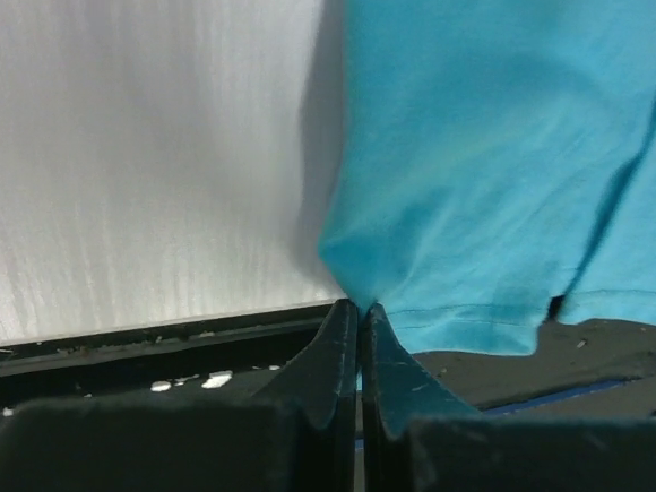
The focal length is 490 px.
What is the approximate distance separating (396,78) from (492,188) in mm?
48

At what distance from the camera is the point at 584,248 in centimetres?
17.7

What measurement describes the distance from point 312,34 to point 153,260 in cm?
7.2

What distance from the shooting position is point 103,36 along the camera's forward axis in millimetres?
99

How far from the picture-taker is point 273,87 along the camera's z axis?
0.11 m

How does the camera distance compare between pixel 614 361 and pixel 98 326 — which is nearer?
pixel 98 326

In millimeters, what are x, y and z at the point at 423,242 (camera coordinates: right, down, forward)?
(29, -1, 146)

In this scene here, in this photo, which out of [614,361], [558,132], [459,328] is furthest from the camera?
[614,361]

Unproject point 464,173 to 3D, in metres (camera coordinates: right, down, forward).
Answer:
(0.039, -0.021, 0.139)

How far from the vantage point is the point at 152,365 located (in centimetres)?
16.2

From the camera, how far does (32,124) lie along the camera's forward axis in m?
0.11

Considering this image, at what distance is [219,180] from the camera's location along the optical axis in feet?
0.41

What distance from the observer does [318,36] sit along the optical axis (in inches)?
4.33

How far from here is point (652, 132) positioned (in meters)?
0.15

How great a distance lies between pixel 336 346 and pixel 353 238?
0.04m

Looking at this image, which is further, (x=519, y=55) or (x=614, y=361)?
(x=614, y=361)

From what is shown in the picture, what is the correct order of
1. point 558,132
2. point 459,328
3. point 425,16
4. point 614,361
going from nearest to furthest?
point 425,16 → point 558,132 → point 459,328 → point 614,361

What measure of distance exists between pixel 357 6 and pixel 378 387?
0.08 metres

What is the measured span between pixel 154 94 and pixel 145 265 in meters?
0.05

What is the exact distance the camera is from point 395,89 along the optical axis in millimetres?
120

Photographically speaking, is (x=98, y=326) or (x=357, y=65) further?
(x=98, y=326)

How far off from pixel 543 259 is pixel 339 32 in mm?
111

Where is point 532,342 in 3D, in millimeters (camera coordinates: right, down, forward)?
(79, 37, 184)
